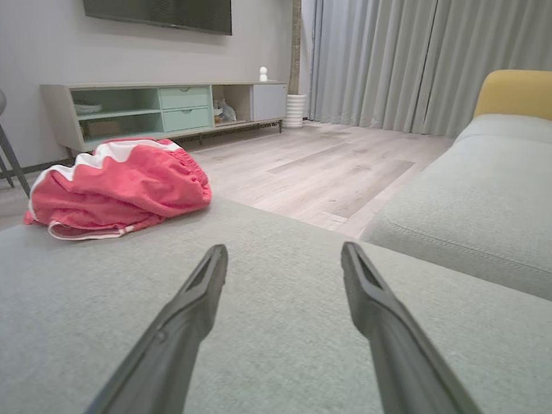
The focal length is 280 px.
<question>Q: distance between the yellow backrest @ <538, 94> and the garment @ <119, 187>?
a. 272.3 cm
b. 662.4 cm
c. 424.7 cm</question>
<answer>a</answer>
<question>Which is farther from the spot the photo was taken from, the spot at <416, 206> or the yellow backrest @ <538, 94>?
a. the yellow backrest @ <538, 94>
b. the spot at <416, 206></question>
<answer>a</answer>
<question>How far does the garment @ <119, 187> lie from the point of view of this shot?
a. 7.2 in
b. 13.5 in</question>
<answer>b</answer>
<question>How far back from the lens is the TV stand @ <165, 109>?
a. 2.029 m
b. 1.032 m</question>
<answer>a</answer>
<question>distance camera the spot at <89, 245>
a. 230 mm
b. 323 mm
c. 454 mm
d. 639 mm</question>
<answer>b</answer>
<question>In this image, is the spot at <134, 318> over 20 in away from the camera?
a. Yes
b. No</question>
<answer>b</answer>
